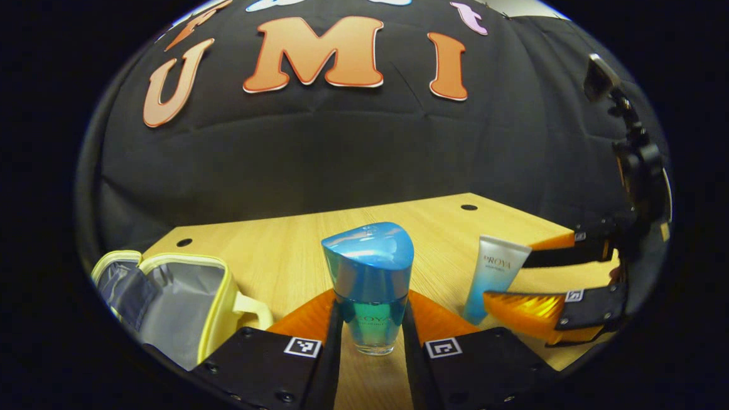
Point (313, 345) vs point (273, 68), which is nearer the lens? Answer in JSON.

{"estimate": "point (313, 345)"}

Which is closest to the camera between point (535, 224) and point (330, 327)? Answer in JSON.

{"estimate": "point (330, 327)"}

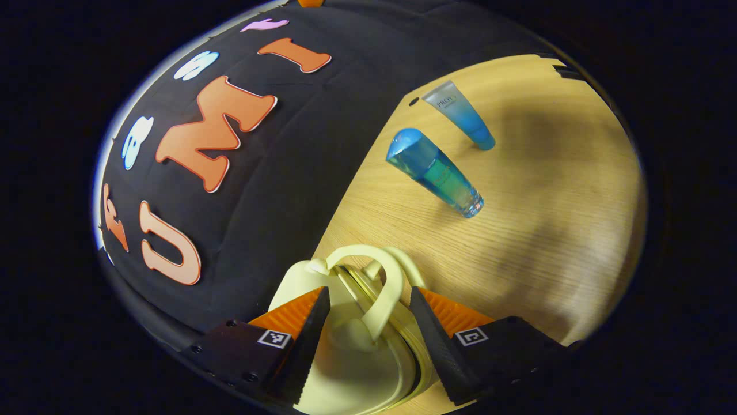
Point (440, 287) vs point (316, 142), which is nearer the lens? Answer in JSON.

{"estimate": "point (440, 287)"}

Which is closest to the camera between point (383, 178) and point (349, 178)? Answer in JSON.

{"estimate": "point (383, 178)"}

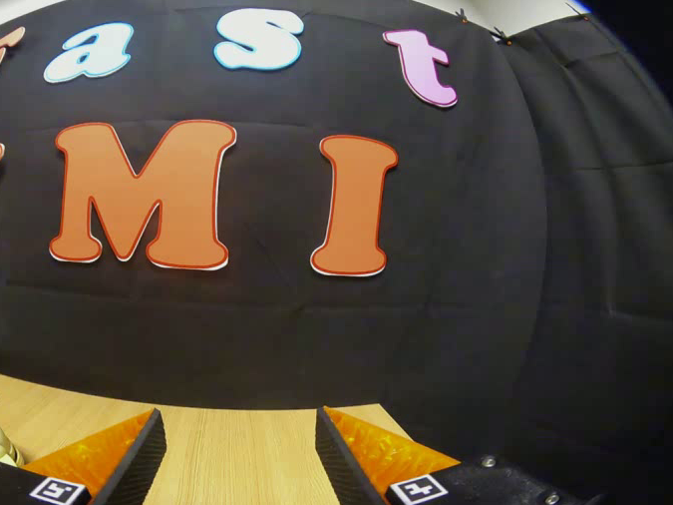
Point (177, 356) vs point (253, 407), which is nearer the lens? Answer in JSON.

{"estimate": "point (177, 356)"}

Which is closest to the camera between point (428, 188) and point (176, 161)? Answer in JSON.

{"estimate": "point (176, 161)"}

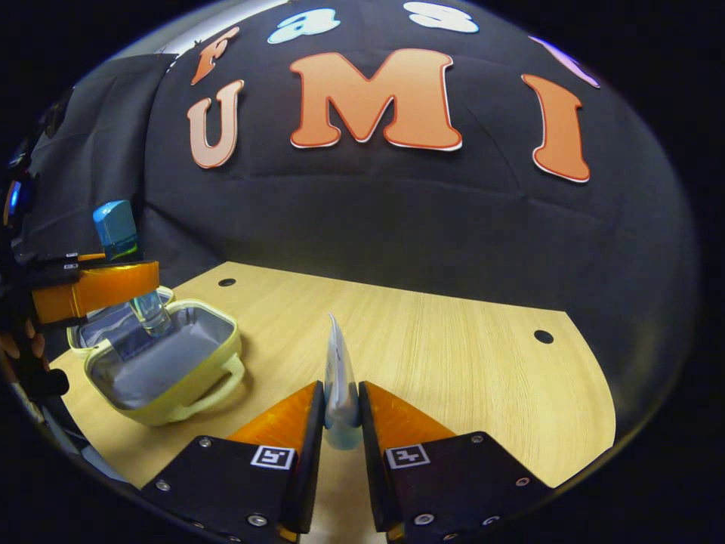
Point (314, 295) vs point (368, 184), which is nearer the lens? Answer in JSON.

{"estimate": "point (368, 184)"}

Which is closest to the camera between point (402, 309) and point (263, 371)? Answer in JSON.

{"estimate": "point (263, 371)"}

